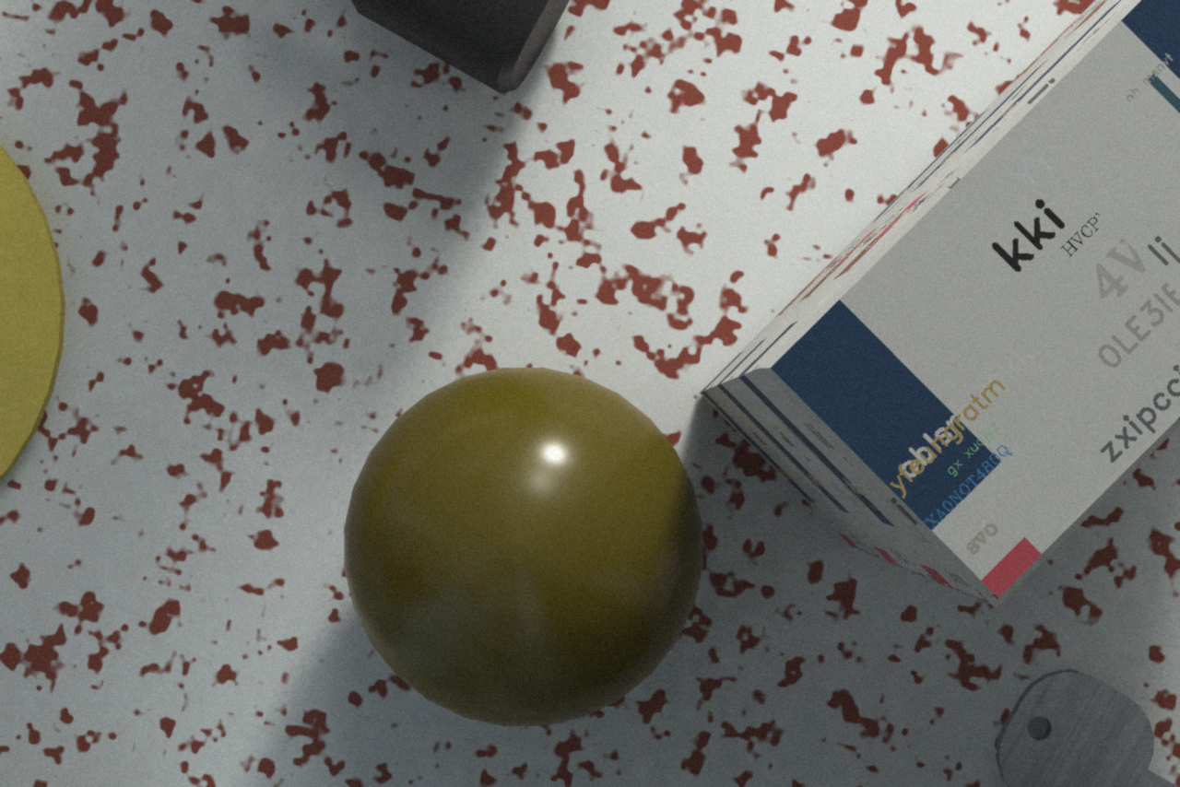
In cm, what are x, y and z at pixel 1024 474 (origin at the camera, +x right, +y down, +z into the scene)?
(4.7, 0.9, 28.7)

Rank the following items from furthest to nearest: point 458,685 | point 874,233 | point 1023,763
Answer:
point 1023,763 > point 458,685 > point 874,233

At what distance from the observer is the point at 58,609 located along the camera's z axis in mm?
447

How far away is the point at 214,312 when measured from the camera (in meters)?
0.448

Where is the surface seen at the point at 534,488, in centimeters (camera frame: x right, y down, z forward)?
(-0.8, 1.4, 39.3)

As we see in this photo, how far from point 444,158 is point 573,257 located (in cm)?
2.7

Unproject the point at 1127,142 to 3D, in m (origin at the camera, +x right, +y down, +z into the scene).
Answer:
(0.058, -0.027, 0.288)

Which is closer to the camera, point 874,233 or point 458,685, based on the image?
point 874,233

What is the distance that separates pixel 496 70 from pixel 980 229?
0.146 meters

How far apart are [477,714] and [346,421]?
64 millimetres

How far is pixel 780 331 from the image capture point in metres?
0.343

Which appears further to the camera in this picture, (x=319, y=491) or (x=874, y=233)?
(x=319, y=491)

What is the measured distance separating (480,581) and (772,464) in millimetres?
71

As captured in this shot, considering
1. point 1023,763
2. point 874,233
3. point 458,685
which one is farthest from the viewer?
point 1023,763

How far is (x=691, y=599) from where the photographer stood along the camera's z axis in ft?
1.354

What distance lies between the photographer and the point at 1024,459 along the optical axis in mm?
287

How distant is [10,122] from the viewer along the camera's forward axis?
0.449 m

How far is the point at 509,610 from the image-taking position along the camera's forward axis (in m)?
0.392

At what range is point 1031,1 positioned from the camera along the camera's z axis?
449mm

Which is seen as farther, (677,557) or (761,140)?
(761,140)

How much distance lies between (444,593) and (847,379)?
0.399 feet

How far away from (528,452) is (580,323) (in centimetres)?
5.7

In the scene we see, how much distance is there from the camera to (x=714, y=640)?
44.7 cm
